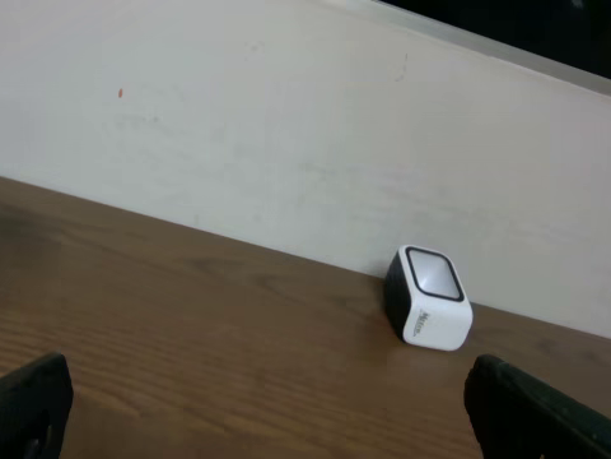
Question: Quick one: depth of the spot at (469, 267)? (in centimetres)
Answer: about 67.4 cm

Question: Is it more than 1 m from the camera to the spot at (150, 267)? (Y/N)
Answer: N

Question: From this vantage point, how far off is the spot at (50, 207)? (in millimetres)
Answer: about 533 mm

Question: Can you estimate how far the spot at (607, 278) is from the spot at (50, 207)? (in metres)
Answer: about 0.855 m

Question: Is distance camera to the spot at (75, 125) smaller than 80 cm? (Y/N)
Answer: Y

